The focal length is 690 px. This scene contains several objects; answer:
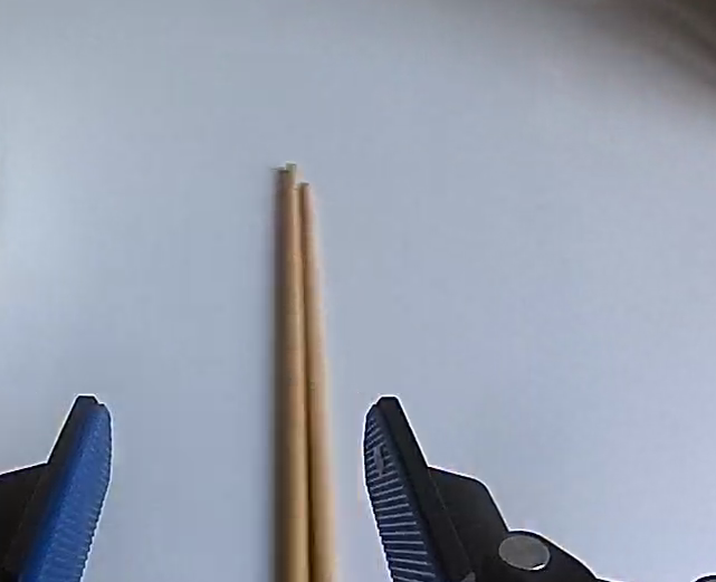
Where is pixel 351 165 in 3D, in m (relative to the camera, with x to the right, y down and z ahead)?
(-0.002, -0.054, 0.293)

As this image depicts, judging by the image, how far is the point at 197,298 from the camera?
0.254 metres

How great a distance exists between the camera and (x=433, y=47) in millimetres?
340

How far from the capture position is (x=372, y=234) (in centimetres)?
27.5

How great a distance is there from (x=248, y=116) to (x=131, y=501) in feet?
0.590

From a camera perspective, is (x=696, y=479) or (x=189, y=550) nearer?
(x=189, y=550)

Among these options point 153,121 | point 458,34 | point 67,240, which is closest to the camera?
point 67,240

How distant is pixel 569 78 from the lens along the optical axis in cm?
33.4

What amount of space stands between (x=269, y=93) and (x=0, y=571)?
27.8 cm

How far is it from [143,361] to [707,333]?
225mm

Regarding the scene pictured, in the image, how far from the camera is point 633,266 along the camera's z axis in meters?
0.275

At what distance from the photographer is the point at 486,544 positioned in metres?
0.082

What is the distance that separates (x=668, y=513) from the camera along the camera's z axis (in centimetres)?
22.1

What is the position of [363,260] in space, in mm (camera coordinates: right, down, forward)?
(2, -12, 268)

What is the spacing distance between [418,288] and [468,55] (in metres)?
0.146

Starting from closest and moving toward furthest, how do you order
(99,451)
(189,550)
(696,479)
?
(99,451) < (189,550) < (696,479)

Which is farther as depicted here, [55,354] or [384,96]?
[384,96]

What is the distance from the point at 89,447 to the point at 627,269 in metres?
0.235

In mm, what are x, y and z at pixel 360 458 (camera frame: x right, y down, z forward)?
(2, 56, 227)

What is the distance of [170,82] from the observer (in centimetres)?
31.7

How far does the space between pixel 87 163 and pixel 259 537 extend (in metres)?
0.181

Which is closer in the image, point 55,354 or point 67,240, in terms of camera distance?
point 55,354

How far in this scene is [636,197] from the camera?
0.968 feet
